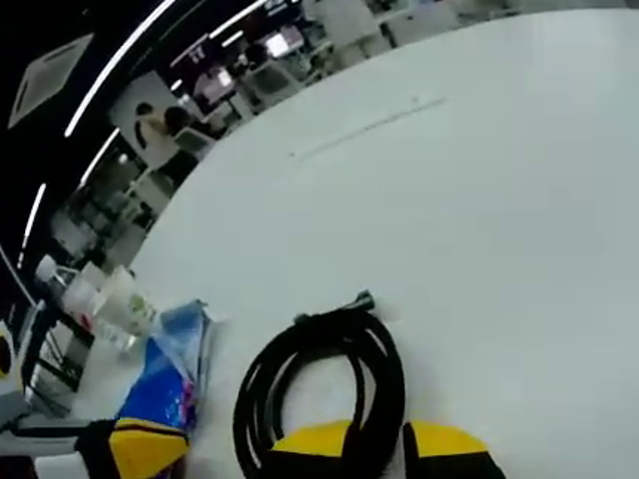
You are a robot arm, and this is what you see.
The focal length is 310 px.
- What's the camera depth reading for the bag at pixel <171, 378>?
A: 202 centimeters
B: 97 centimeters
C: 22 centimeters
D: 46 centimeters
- C
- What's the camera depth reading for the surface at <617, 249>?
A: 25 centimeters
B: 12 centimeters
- B
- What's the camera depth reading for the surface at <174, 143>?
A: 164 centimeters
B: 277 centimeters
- B
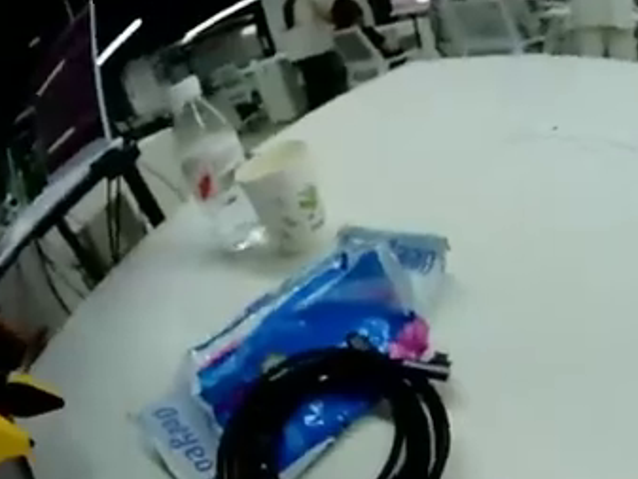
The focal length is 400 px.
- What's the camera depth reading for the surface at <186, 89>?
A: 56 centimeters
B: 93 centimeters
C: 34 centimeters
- C
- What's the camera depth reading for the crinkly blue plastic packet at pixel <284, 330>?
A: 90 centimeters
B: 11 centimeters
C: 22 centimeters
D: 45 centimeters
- C
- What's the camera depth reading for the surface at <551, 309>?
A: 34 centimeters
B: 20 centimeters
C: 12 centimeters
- B
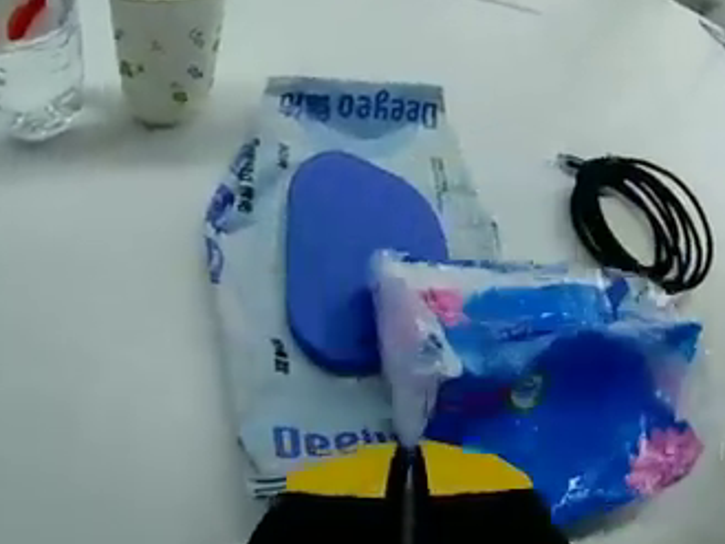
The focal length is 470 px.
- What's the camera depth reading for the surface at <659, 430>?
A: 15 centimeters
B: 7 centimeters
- A
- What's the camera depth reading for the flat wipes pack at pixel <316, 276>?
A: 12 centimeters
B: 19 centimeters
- B
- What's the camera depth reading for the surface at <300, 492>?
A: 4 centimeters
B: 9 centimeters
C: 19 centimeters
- B
